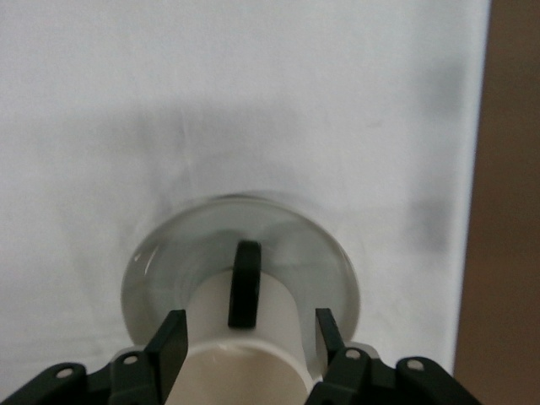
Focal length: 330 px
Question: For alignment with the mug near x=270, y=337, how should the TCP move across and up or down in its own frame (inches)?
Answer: right 0.4 inches, down 0.8 inches

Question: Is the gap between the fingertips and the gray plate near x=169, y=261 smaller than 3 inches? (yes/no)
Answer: no

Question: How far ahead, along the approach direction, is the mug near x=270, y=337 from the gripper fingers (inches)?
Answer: roughly 0.9 inches

